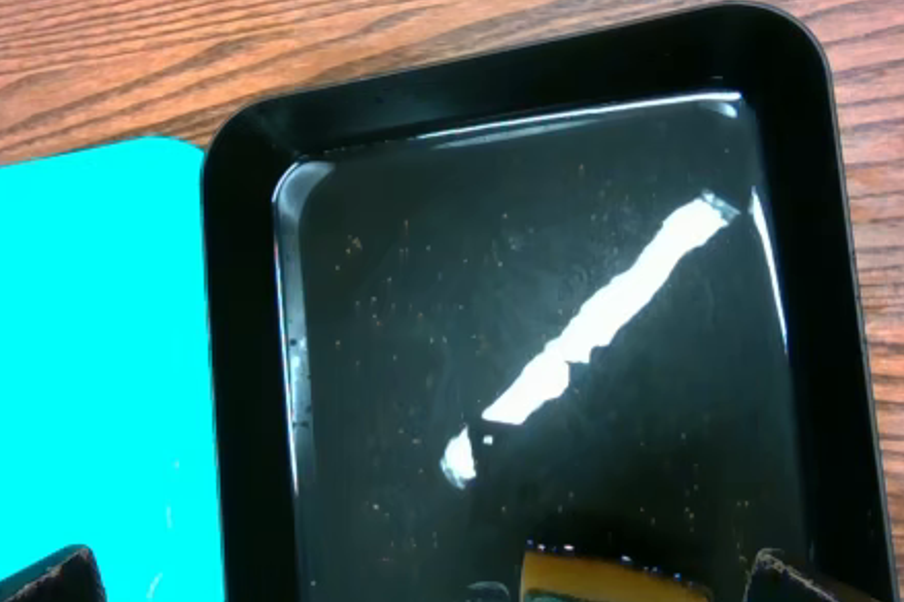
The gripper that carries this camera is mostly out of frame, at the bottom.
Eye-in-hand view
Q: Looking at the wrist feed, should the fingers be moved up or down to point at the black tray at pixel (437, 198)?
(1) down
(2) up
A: 2
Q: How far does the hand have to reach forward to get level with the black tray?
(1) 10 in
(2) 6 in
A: 2
